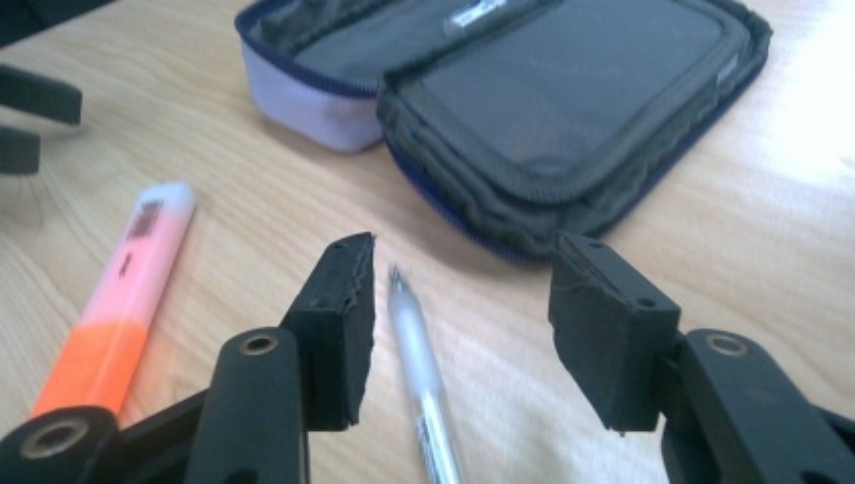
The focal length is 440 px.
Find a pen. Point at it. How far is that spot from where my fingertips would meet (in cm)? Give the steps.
Where the fingertips would meet: pixel (461, 267), depth ≈ 11.2 cm
Pen: pixel (424, 384), depth ≈ 13.5 cm
Ahead = object depth − fingertip depth = 13.5 − 11.2 = 2.3 cm
Right of the fingertips ≈ -1.0 cm
Down from the fingertips ≈ 3.7 cm
Total distance = √(ahead² + right² + down²) = √(2.3² + (-1.0)² + 3.7²) = 4.5 cm
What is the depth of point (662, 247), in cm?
16.7
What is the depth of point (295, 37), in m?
0.27
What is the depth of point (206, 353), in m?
0.16
